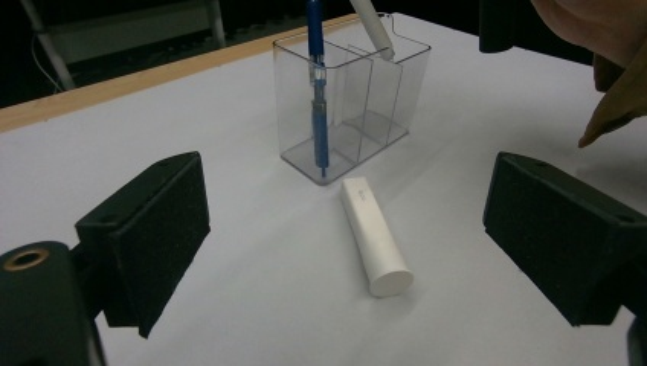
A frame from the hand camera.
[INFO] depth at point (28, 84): 1.39 m
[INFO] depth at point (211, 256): 0.22 m
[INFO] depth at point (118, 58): 1.86 m
